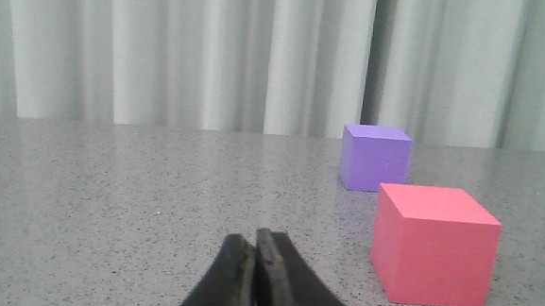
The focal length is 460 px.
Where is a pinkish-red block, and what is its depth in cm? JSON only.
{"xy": [434, 244], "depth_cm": 28.5}
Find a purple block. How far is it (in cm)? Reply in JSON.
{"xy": [374, 156], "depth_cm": 47.8}
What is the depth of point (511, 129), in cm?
75.8
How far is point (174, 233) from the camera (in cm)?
36.8
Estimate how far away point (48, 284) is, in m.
0.29
